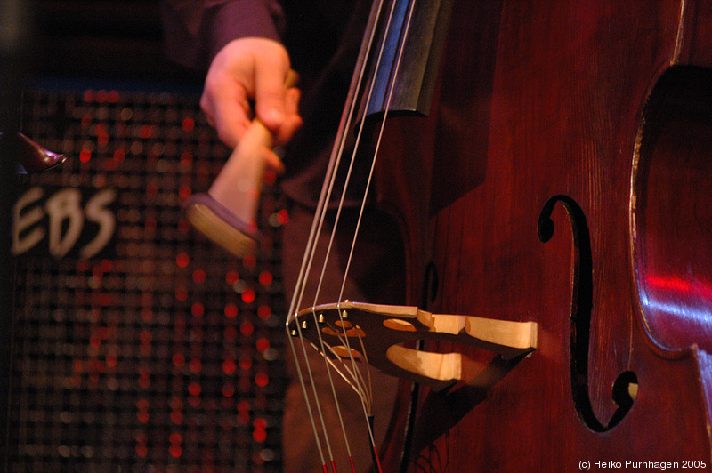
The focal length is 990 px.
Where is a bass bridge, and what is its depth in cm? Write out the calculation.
Position in the image: (403, 334)
Endpoints: (289, 329), (535, 348)
Apparent span = √((535 - 289)² + (348 - 329)²) = 247 px
Actual span ≈ 16.0 cm
Depth = focal length × actual span / apparent span = 990 × 16.0 / 247 = 64.1 cm
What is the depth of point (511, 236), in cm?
67.7
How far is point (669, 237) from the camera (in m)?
0.616
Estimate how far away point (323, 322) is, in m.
0.653
